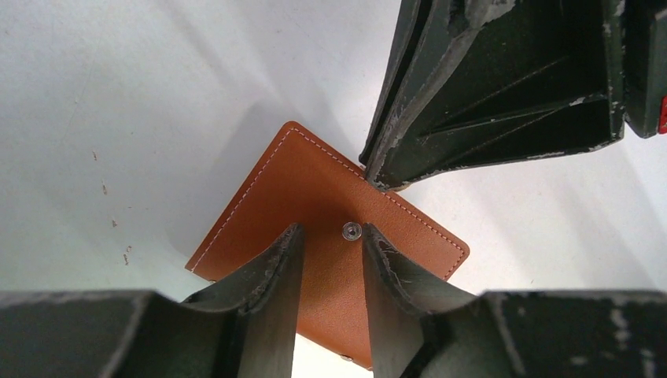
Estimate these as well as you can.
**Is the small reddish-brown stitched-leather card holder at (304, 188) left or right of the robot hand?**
Left.

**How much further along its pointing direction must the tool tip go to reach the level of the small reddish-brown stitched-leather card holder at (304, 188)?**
Around 13 millimetres.

